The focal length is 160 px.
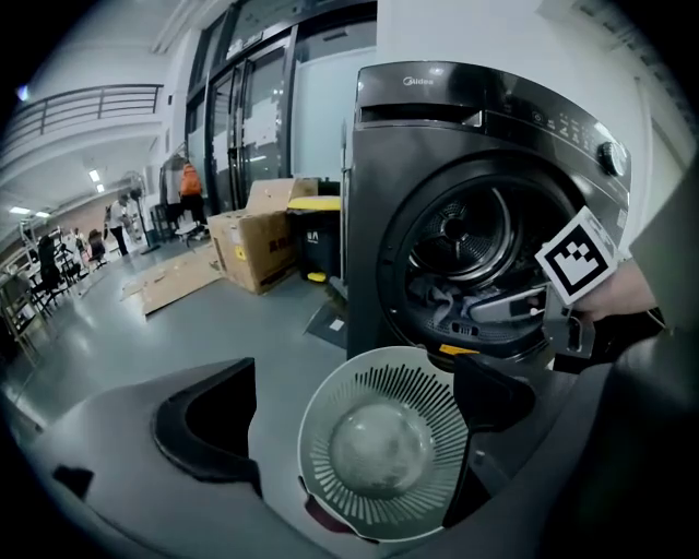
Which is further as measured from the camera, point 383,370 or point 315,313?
point 315,313

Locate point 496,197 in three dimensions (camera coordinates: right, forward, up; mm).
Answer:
(573, 500, 325)

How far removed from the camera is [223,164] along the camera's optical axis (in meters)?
1.663

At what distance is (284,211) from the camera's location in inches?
39.15

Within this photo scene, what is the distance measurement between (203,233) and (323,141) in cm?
227.5

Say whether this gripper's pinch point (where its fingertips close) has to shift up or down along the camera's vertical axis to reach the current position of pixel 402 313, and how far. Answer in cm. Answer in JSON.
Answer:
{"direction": "down", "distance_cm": 2.9}

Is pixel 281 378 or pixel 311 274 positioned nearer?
pixel 281 378

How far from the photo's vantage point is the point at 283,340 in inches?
27.56

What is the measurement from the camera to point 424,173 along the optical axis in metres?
0.215

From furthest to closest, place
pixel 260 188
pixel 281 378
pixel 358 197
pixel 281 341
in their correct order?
pixel 260 188 → pixel 281 341 → pixel 281 378 → pixel 358 197

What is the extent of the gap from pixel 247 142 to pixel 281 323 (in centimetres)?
213.0

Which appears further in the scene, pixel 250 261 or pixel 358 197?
pixel 250 261

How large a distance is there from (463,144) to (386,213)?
163 millimetres

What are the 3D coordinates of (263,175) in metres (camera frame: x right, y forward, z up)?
(-1.020, 1.572, 1.174)

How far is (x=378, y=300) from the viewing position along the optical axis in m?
0.356

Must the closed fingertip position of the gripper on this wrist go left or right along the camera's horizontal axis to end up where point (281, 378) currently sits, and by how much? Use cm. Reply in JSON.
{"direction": "left", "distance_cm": 27.9}

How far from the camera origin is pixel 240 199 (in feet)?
5.891

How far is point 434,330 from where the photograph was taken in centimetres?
36.4

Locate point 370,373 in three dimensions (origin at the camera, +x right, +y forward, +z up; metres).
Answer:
(0.043, 0.376, -0.239)

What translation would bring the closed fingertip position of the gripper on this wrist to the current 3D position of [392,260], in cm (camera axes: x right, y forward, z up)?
(6.8, 20.6, 8.8)

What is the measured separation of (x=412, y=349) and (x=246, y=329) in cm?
77.7

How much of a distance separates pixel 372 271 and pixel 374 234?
0.247 ft

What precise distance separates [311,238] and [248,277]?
1.525ft

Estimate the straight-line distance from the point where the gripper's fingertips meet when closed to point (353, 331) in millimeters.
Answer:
339

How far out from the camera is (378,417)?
0.432m

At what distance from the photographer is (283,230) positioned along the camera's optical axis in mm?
1030

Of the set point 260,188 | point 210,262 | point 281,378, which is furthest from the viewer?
point 210,262
